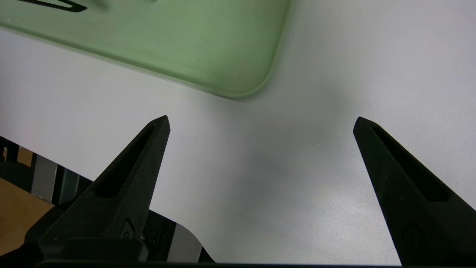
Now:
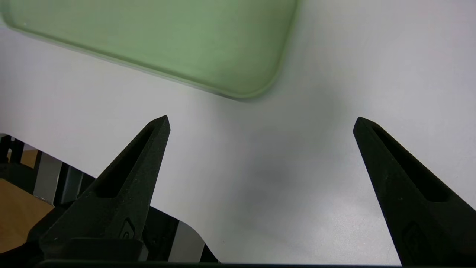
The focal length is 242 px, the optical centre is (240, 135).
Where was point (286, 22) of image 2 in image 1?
[283, 18]
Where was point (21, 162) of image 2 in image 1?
[18, 160]
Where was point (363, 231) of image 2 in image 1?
[362, 233]
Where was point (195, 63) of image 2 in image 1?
[189, 62]
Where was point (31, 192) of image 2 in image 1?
[29, 190]
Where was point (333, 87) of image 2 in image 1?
[332, 86]
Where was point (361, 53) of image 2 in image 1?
[361, 50]
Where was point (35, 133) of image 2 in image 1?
[29, 134]
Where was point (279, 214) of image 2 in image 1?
[277, 216]
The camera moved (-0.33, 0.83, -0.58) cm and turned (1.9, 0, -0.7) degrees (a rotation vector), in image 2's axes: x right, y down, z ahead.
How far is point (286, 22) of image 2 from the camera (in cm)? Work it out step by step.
In image 1: (283, 18)
Lens distortion: small
Corrected for the turn = (283, 18) rotated by (-1.9, 0, 0.7) degrees = (284, 28)
Shift in y = 28 − 22 = 6 px, too small to triangulate
Depth by eye ≈ 21.3 cm
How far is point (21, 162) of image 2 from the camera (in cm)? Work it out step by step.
In image 1: (18, 160)
Lens distortion: small
Corrected for the turn = (18, 160) rotated by (-1.9, 0, 0.7) degrees = (17, 165)
Shift in x = 17 − 21 = -4 px, too small to triangulate
Depth by eye ≈ 49.9 cm
